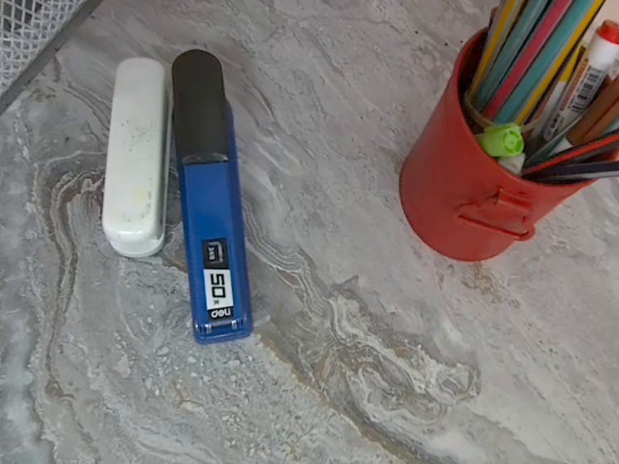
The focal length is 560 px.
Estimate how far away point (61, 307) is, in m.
0.304
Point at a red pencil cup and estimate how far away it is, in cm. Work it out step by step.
Location: (474, 209)
Endpoints: (434, 109), (524, 240)
Size in pixels = sqrt((524 - 434)^2 + (240 - 109)^2) = 159 px
Real size ≈ 8.4 cm
Depth = focal length * real size / size in pixels = 560 * 8.4 / 159 = 29.6 cm
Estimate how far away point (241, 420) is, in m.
0.305
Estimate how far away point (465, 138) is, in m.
0.270
